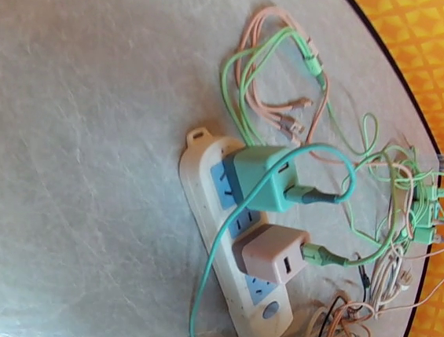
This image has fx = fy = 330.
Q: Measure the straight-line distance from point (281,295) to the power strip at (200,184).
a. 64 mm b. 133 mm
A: b
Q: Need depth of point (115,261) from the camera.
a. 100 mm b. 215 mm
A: b
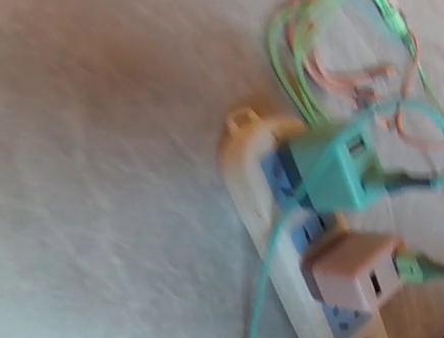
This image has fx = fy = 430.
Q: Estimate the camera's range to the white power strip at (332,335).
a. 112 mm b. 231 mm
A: b
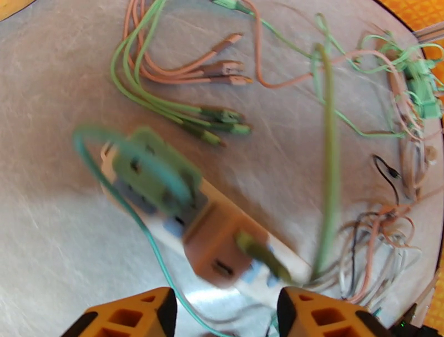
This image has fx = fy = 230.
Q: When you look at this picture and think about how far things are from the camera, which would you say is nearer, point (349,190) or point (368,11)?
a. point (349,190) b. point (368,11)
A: a
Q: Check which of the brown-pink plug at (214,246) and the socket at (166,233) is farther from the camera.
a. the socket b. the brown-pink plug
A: a
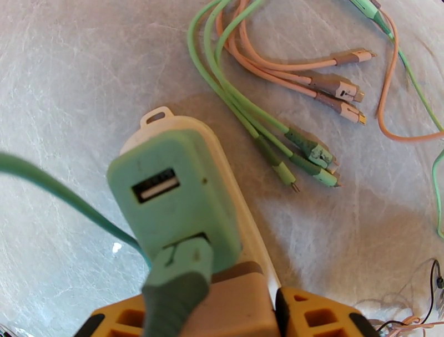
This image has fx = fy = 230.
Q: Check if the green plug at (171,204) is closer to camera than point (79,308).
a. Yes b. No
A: a
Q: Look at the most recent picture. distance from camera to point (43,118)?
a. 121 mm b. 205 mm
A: a
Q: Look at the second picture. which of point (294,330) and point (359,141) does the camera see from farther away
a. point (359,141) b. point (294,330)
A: b
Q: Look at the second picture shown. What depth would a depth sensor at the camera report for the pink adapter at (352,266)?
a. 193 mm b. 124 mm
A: a
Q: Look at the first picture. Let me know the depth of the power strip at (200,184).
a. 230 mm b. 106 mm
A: a
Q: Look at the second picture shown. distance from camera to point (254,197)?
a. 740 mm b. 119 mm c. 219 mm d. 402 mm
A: c
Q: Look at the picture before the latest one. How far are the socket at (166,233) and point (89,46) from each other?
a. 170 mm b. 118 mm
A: a
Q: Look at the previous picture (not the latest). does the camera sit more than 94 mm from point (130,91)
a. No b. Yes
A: b
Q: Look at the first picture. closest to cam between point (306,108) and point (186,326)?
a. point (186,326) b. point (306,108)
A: a
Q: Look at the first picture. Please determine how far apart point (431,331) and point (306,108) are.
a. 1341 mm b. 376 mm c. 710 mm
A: c
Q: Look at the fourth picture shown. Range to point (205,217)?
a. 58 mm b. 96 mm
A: a
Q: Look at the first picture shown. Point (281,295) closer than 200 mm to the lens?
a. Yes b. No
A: b
